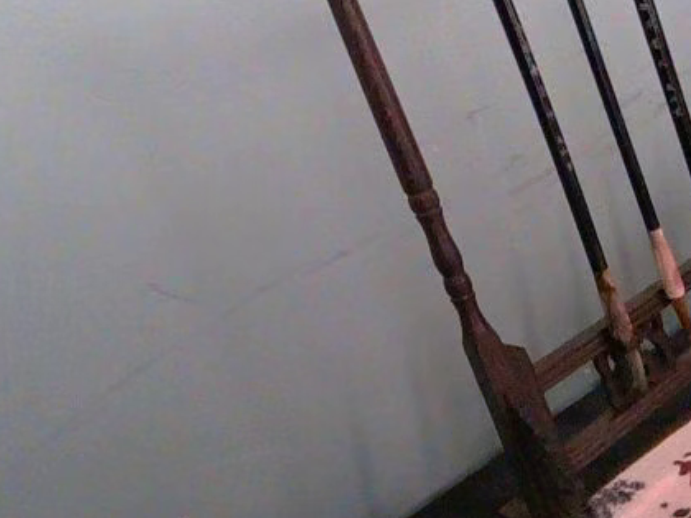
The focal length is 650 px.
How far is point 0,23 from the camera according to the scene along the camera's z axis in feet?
1.046

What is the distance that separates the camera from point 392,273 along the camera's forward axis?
399 millimetres

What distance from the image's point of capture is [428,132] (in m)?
0.387

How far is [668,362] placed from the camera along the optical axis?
0.287 meters

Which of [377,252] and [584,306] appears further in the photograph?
[584,306]

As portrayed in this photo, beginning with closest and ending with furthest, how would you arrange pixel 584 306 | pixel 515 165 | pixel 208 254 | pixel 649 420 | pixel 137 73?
1. pixel 649 420
2. pixel 137 73
3. pixel 208 254
4. pixel 515 165
5. pixel 584 306

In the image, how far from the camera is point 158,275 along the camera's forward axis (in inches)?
14.32

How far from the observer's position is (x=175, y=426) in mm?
384

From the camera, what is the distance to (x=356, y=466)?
419 millimetres

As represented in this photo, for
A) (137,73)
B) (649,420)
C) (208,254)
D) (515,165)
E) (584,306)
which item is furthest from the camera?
(584,306)

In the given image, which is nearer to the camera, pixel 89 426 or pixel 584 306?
pixel 89 426

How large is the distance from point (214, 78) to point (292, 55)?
0.143 ft

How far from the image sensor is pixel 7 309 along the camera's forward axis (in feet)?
1.141

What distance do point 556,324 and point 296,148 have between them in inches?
8.56

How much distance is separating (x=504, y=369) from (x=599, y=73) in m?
0.161

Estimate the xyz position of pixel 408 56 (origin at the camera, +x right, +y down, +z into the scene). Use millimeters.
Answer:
(37, -118, 373)

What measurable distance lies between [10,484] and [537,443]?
0.945 feet

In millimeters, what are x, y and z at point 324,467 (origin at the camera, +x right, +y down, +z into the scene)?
(-12, 131, 414)

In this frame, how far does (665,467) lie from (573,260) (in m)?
0.182

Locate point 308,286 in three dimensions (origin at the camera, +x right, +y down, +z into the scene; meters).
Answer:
(-0.021, 0.016, 0.385)

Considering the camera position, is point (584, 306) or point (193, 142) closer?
point (193, 142)

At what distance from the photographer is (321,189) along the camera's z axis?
0.376m

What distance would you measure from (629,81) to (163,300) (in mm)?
328
